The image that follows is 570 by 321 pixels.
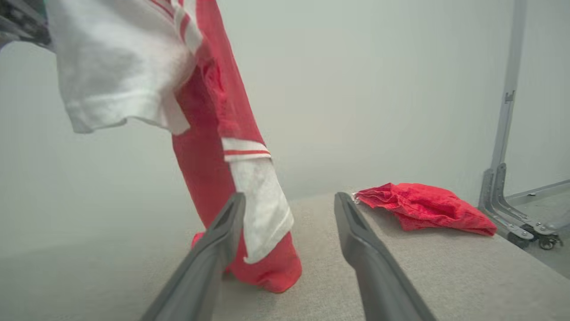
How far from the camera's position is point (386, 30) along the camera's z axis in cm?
58.3

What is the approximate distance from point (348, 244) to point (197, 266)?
0.05 meters

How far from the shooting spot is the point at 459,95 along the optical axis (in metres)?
0.69

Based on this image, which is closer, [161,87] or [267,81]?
[161,87]

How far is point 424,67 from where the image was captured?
63.6cm

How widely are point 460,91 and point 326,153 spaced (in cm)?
48.1

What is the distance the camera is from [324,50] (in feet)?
1.86

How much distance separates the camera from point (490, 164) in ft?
2.58

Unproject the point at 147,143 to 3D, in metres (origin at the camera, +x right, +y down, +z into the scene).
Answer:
(-0.345, -0.086, 0.541)

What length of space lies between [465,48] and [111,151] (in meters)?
1.03

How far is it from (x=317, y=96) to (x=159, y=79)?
522mm

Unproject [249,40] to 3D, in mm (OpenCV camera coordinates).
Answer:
(-87, -328, 517)

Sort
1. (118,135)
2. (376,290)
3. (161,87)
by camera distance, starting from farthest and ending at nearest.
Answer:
(118,135) > (161,87) > (376,290)

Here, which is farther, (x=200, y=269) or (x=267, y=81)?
(x=267, y=81)

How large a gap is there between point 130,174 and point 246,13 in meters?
0.49

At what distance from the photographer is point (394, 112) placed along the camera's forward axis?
2.159 feet

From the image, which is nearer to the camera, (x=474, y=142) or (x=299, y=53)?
(x=299, y=53)

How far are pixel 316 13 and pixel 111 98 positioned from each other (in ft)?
1.90

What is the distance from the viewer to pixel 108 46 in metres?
0.12

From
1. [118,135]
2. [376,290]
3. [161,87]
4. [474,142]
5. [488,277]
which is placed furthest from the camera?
[474,142]

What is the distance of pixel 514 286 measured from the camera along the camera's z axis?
0.23 m

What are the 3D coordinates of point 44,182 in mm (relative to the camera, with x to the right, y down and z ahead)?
(-617, 9, 534)

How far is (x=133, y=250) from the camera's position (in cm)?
39.4
